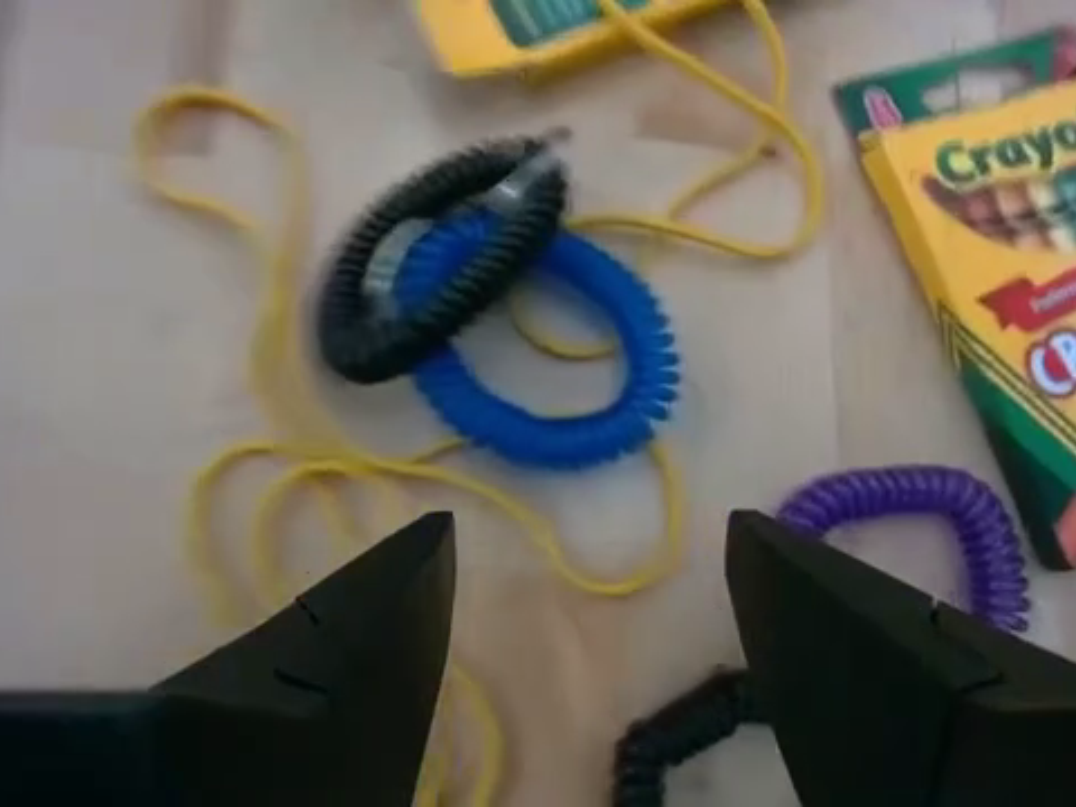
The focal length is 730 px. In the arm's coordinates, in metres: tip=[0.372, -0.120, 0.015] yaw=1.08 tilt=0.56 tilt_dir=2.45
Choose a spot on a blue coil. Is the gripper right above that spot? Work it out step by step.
Blue coil: pixel (566, 444)
Going straight down, the gripper lands at: (564, 540)
Error right in the image ≈ -0.002 m
Error up in the image ≈ 0.016 m
Image right, in the arm's axes = (cos(yaw), sin(yaw)) = (cos(1.08), sin(1.08)) = (0.471, 0.882)
Image up, in the arm's axes = (-sin(yaw), cos(yaw)) = (-0.882, 0.471)
Move = error right * image right + error up * image up = -0.002 * (0.471, 0.882) + 0.016 * (-0.882, 0.471) = (-0.015, 0.006) m
Target = tip + move = (0.372, -0.120) + (-0.015, 0.006) = (0.357, -0.114) m
Distance to move = sqrt((-0.015)^2 + 0.006^2) = 0.016 m
Lined up (within 0.02 m)? 0.016 < 0.02, so yes
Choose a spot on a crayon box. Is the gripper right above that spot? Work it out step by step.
Crayon box: pixel (1059, 227)
Going straight down, the gripper lands at: (564, 540)
Error right in the image ≈ 0.105 m
Error up in the image ≈ 0.065 m
Image right, in the arm's axes = (cos(yaw), sin(yaw)) = (cos(1.08), sin(1.08)) = (0.471, 0.882)
Image up, in the arm's axes = (-sin(yaw), cos(yaw)) = (-0.882, 0.471)
Move = error right * image right + error up * image up = 0.105 * (0.471, 0.882) + 0.065 * (-0.882, 0.471) = (-0.008, 0.123) m
Target = tip + move = (0.372, -0.120) + (-0.008, 0.123) = (0.364, 0.003) m
Distance to move = sqrt((-0.008)^2 + 0.123^2) = 0.123 m
Lined up (within 0.02 m)? 0.123 >= 0.02, so no
